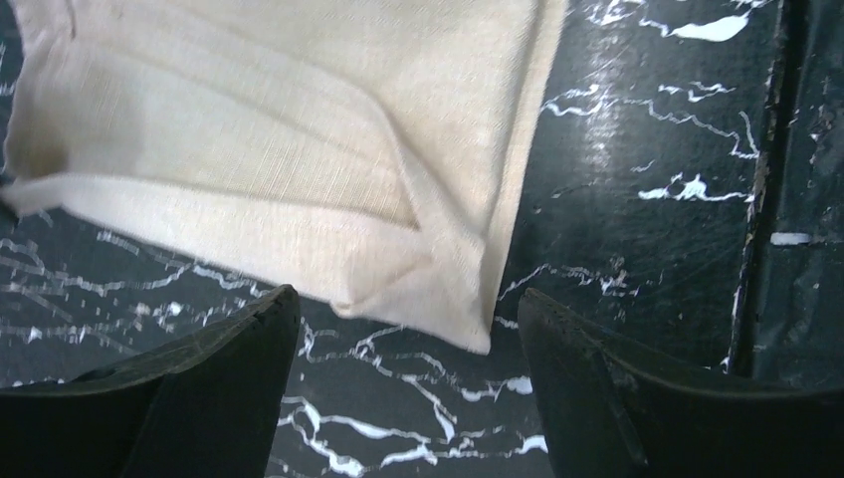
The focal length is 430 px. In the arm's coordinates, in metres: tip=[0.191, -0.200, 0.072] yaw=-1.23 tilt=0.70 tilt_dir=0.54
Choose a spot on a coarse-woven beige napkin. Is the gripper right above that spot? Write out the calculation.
Coarse-woven beige napkin: pixel (291, 136)
Spot straight below the gripper: (419, 273)
Gap right in the image ≈ -0.063 m
Gap up in the image ≈ 0.055 m
Image right, in the arm's axes = (cos(yaw), sin(yaw)) = (cos(-1.23), sin(-1.23)) = (0.334, -0.942)
Image up, in the arm's axes = (-sin(yaw), cos(yaw)) = (0.942, 0.334)
Move = gap right × image right + gap up × image up = -0.063 × (0.334, -0.942) + 0.055 × (0.942, 0.334) = (0.031, 0.078) m
Goal = tip + move = (0.191, -0.200) + (0.031, 0.078) = (0.222, -0.122) m
Distance to move = √(0.031² + 0.078²) = 0.084 m
Lined up (within 0.02 m)? 0.084 ≥ 0.02, so no
